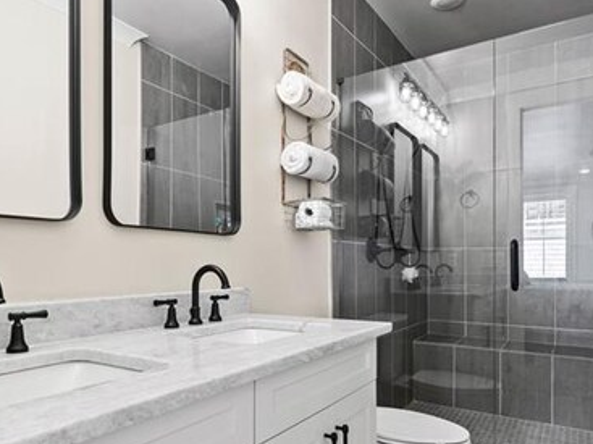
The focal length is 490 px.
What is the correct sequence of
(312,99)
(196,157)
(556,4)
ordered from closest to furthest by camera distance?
(196,157) → (312,99) → (556,4)

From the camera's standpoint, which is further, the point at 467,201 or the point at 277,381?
the point at 467,201

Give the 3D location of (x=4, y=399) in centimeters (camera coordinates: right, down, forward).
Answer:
(-58, 35, 90)

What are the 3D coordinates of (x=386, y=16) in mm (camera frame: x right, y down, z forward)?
(548, -1266, 3255)

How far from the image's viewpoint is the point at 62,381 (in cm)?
102

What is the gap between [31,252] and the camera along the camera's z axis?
45.2 inches

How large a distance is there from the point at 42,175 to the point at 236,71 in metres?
0.96

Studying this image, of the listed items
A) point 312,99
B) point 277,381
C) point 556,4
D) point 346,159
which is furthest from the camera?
point 556,4

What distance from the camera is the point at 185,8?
1.72 meters

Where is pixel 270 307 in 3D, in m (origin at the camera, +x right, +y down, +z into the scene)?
(-0.11, 0.36, 2.03)

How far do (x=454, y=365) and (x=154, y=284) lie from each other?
80.6 inches

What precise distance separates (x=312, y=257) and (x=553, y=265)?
54.7 inches

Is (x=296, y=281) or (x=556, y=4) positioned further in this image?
(x=556, y=4)

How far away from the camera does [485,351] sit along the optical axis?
110 inches

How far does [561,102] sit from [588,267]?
3.01 ft

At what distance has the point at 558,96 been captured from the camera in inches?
115

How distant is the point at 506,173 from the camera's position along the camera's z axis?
2907 mm

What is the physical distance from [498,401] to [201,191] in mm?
2066

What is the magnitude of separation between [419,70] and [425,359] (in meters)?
1.74

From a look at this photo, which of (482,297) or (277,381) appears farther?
(482,297)

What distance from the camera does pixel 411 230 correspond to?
301 cm

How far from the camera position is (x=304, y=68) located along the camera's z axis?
241 cm

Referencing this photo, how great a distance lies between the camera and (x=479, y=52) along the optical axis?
9.87 ft
